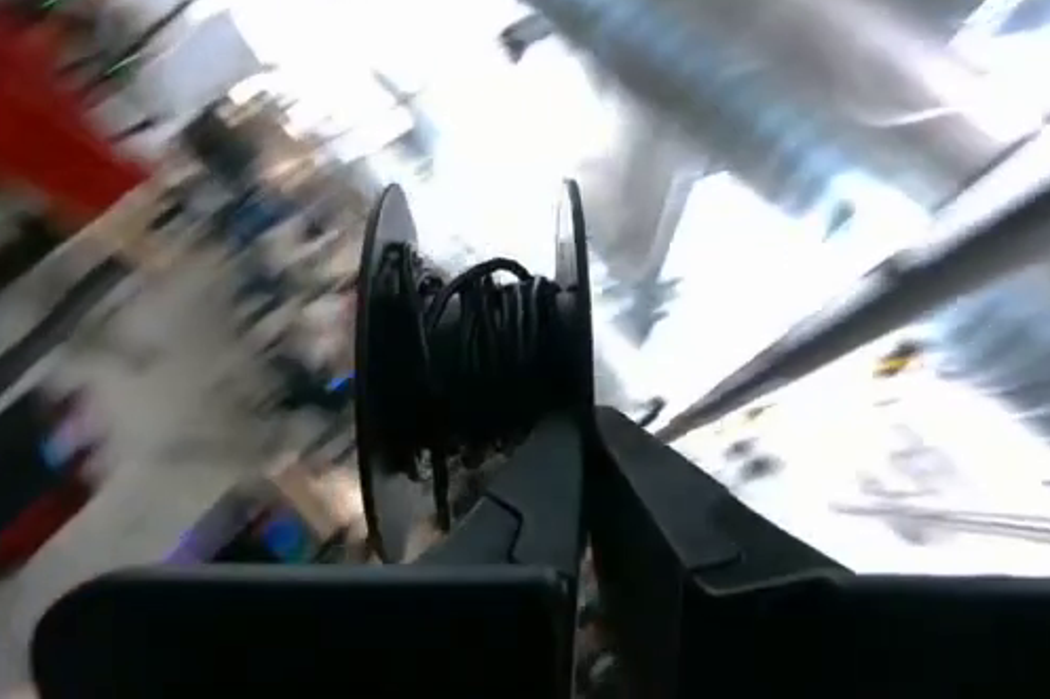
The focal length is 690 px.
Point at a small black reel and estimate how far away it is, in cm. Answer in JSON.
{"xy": [472, 351], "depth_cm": 11.6}
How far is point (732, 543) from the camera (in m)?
0.06
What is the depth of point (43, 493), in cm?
194.4
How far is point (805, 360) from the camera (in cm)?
266.1
